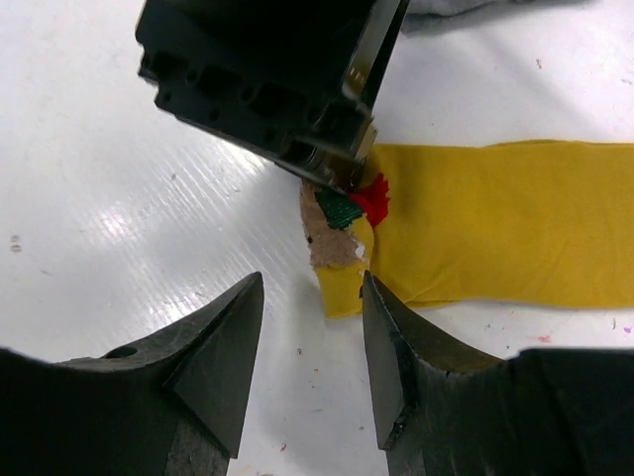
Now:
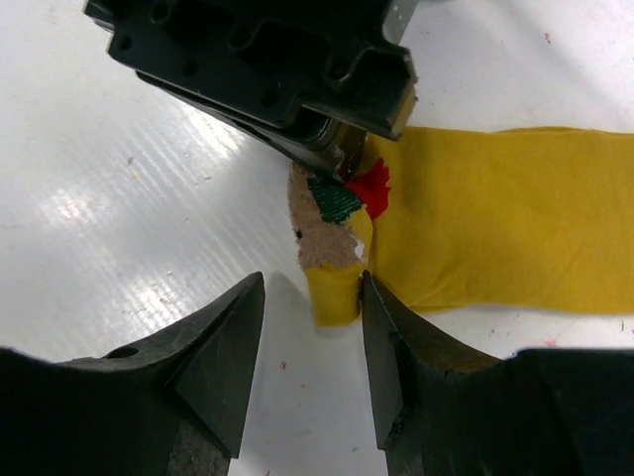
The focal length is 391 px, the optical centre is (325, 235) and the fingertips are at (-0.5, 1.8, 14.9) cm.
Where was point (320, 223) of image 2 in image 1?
[327, 230]
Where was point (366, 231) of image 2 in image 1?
[366, 235]
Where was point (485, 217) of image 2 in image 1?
[478, 222]
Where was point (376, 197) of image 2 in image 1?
[377, 206]
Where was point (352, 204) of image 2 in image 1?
[354, 213]
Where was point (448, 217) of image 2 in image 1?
[442, 222]
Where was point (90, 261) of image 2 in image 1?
[140, 260]
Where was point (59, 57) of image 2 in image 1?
[120, 93]
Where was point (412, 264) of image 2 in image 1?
[411, 262]
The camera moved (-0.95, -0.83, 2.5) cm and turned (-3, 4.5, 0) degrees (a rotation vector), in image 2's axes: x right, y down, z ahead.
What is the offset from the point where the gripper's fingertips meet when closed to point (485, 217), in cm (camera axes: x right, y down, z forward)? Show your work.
In image 1: (478, 222)
Lens distortion: small
Without the rotation = (478, 222) rotated by (3, -4.5, 0) degrees = (444, 202)
Parallax in x = 444 - 485 = -41 px
Pixels from centre = 444 - 325 = 119 px
Depth = (focal length * move right - pixels from centre * move ahead) / parallax = (391 * (-0.95) - 119 * 2.5) / (-41) = (-371.45 - 297.5) / (-41) = -668.95 / (-41) = 16.3 cm
Right of the camera = (x - centre x) * depth / focal length = (485 - 325) * 16.3 / 391 = 6.7 cm
Down from the camera = (y - centre y) * depth / focal length = (217 - 235) * 16.3 / 391 = -0.8 cm
From the fingertips = (right, down, depth) - fingertips = (6.7, -0.8, 16.3) - (-0.5, 1.8, 14.9) = (7.2, -2.6, 1.4) cm
Would the fingertips close on that exact spot? no
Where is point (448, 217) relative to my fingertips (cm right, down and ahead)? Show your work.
In image 1: (442, 222)
Lens distortion: small
Without the rotation = (442, 222) rotated by (3, -4.5, 0) degrees = (410, 202)
Parallax in x = 410 - 448 = -38 px
Pixels from centre = 410 - 325 = 85 px
Depth = (focal length * move right - pixels from centre * move ahead) / parallax = (391 * (-0.95) - 85 * 2.5) / (-38) = (-371.45 - 212.5) / (-38) = -583.95 / (-38) = 15.4 cm
Right of the camera = (x - centre x) * depth / focal length = (448 - 325) * 15.4 / 391 = 4.8 cm
Down from the camera = (y - centre y) * depth / focal length = (217 - 235) * 15.4 / 391 = -0.7 cm
From the fingertips = (right, down, depth) - fingertips = (4.8, -0.7, 15.4) - (-0.5, 1.8, 14.9) = (5.3, -2.5, 0.5) cm
Would the fingertips close on that exact spot? no
